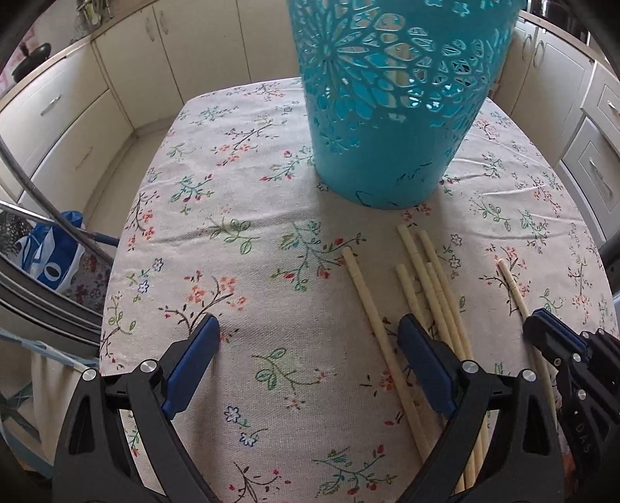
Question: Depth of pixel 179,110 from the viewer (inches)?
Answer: 37.7 inches

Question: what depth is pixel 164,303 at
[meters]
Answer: 0.123 meters

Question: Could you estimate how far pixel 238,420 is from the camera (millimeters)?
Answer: 93 millimeters

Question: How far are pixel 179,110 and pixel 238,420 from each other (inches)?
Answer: 53.2 inches

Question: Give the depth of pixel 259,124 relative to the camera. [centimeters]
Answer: 21.1 centimeters

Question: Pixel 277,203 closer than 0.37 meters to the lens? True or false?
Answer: true

